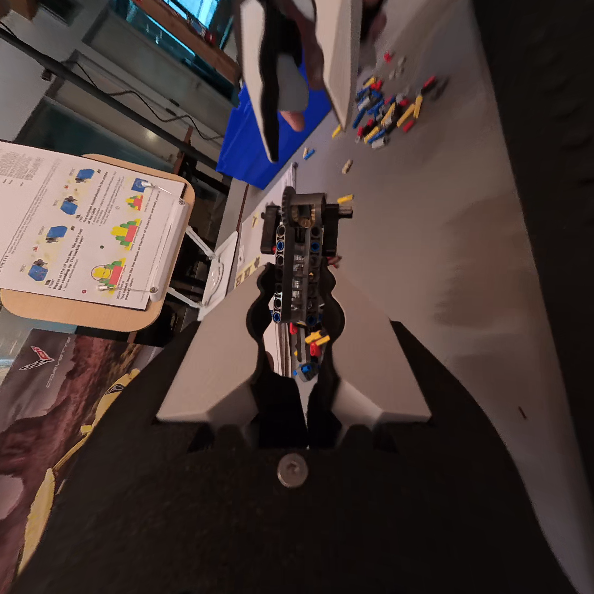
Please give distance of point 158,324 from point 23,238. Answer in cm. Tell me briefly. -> 164.8 centimeters
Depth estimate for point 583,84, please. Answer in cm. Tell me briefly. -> The depth is 12.7 centimeters.
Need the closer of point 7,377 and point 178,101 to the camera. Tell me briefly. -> It looks like point 7,377 is nearer.
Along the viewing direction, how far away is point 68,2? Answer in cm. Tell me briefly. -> 364.5 centimeters.
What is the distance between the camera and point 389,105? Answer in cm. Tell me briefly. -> I'd say 27.4 centimeters.
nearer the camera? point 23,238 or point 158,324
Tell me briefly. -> Point 23,238 is closer.
